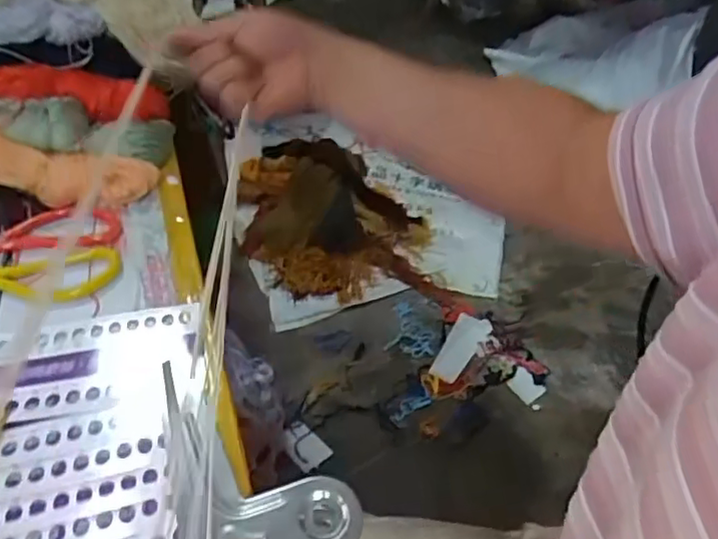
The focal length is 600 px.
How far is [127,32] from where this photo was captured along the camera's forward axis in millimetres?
595

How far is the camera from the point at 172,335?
0.473 m

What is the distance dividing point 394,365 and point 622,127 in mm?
885

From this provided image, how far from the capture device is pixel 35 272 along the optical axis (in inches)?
20.17

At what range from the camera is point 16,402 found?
1.403ft

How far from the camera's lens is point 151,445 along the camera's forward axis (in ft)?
1.346

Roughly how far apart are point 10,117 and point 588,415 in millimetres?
1016

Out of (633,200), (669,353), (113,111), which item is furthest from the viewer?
(113,111)

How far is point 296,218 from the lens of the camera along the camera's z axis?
1456mm

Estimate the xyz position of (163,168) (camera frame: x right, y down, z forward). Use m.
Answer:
(-0.199, -0.103, 0.608)

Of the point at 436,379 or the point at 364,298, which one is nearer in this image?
the point at 436,379

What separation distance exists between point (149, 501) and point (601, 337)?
1085mm

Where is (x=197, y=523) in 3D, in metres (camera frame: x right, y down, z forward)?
(-0.100, 0.157, 0.377)

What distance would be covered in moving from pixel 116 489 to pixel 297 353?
0.804 metres

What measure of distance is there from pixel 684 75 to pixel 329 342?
104.4 cm

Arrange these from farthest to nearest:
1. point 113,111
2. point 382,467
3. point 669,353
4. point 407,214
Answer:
point 407,214 > point 382,467 > point 113,111 > point 669,353

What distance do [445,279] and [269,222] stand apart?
43.8 centimetres

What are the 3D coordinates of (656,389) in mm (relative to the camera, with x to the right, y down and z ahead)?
(149, 60, 305)

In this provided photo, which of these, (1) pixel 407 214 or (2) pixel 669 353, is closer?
(2) pixel 669 353

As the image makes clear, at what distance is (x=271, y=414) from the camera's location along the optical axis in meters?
0.873

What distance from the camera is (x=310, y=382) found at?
1140mm

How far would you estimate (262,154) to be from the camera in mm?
1431

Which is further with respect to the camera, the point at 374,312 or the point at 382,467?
the point at 374,312
